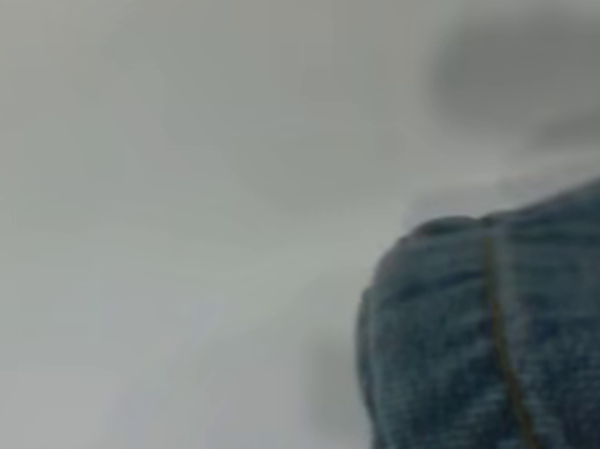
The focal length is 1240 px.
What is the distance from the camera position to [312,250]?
29.2cm

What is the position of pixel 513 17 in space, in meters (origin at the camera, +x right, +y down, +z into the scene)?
(0.047, -0.045, 0.279)

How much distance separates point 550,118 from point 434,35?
0.032 metres

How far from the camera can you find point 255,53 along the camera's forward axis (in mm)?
293

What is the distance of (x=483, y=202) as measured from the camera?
11.09 inches

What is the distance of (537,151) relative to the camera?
277 millimetres

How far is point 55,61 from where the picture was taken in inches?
12.26

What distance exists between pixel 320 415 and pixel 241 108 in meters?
0.076

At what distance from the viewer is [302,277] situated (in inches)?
11.56

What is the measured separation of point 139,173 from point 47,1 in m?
0.053

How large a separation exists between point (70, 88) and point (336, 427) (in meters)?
0.106

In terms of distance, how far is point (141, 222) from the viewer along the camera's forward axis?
0.303 m

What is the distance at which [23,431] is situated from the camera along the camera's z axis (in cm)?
31.6

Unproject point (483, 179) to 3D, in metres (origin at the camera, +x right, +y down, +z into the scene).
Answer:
(0.041, -0.010, 0.280)

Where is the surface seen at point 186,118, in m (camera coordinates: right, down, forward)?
(-0.027, -0.025, 0.298)

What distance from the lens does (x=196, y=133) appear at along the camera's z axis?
0.298 metres

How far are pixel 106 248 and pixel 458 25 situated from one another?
0.100m

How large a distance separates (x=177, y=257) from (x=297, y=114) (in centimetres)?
4.5
